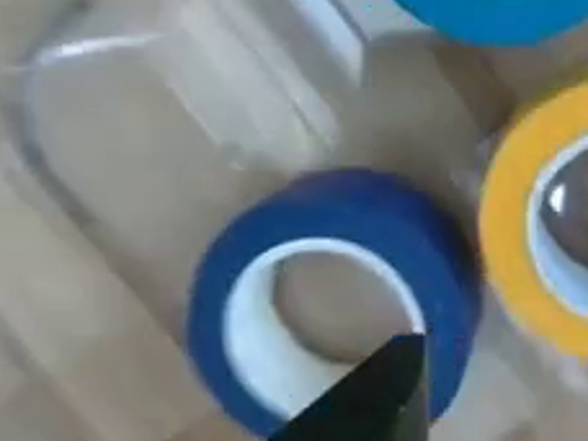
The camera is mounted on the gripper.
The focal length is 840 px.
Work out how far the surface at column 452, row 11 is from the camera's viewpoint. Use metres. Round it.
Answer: 0.15 m
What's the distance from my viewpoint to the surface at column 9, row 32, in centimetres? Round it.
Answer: 22 cm
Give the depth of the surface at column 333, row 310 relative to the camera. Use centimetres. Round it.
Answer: 20 cm
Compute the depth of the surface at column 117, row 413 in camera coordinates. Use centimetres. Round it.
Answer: 24 cm
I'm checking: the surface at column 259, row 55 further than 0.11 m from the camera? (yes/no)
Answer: Yes
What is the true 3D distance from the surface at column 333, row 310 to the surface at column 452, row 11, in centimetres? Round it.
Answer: 8 cm
